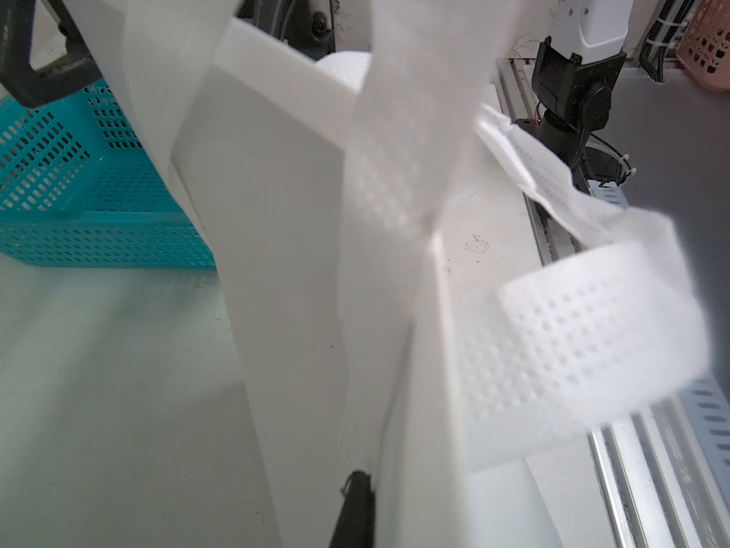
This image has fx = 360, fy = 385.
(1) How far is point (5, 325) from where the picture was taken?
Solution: 15.2 inches
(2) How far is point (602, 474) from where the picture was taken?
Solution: 11.1 inches
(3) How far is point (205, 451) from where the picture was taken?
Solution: 12.0 inches
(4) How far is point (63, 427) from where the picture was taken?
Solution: 12.7 inches
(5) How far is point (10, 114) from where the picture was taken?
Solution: 17.6 inches
